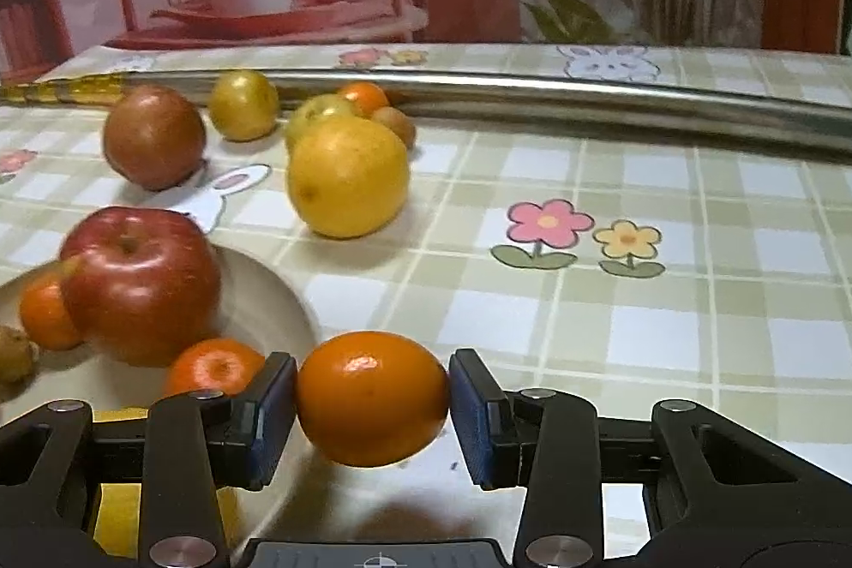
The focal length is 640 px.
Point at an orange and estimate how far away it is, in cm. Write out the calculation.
Pixel: (370, 391)
Edges: (372, 331), (372, 466)
Apparent span = 466 − 331 = 135 px
Real span ≈ 2.9 cm
Distance from the camera = focal length × real span / apparent span = 640 × 2.9 / 135 = 13.7 cm
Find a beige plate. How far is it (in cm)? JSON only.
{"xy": [261, 313], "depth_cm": 25.3}
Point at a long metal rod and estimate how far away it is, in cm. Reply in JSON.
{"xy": [638, 113], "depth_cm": 34.0}
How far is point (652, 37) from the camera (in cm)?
65.6
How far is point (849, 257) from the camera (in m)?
0.235
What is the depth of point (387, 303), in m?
0.269
